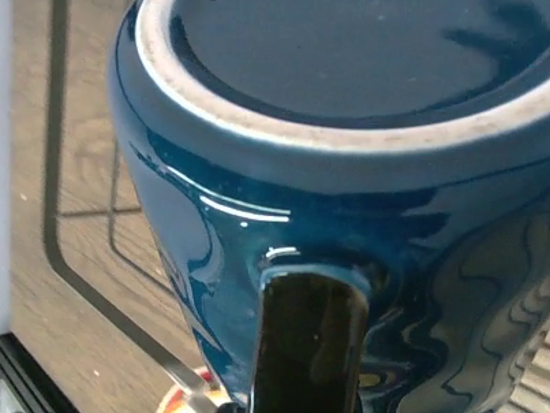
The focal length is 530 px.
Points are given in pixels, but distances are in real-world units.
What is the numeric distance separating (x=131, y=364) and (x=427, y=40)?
465 millimetres

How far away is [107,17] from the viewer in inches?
19.02

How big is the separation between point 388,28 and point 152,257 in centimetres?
38.9

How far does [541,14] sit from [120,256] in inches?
17.83

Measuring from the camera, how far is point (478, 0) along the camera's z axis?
8.1 centimetres

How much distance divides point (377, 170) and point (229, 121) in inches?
0.80

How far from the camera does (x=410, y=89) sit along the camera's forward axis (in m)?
0.072

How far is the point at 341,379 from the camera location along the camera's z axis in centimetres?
6.6

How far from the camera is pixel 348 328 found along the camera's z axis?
65 millimetres

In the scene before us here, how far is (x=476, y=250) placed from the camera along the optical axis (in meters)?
0.072

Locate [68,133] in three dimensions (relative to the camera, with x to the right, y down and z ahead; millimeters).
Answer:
(-213, -75, 557)

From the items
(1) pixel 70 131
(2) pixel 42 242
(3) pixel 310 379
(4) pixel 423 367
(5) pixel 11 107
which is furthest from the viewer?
(5) pixel 11 107

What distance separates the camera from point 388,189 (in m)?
0.066

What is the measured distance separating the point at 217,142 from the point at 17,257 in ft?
2.402

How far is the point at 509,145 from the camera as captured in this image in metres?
0.066

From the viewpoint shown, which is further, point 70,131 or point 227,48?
point 70,131

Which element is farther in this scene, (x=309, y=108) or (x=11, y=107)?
(x=11, y=107)

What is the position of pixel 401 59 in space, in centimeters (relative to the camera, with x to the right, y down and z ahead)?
(1.8, -2.0, 7.6)

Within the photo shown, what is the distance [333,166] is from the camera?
0.066 metres

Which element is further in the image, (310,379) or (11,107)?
(11,107)

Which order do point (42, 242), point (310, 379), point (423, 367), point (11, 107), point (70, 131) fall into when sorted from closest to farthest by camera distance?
1. point (310, 379)
2. point (423, 367)
3. point (70, 131)
4. point (42, 242)
5. point (11, 107)

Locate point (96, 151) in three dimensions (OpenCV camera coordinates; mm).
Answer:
(-170, -52, 513)

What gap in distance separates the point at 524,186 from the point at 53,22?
1.970 ft
